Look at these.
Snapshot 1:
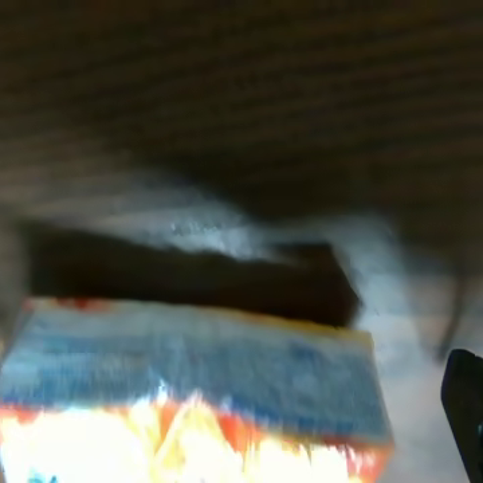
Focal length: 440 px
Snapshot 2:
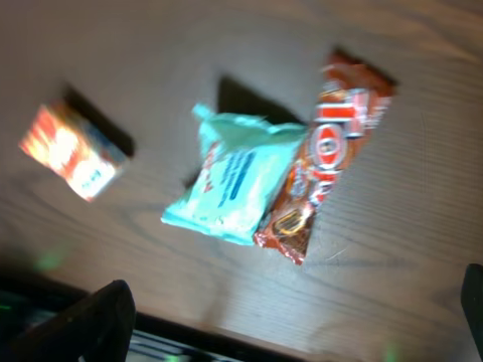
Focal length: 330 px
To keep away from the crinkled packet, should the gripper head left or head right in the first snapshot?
right
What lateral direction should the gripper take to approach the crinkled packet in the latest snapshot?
right
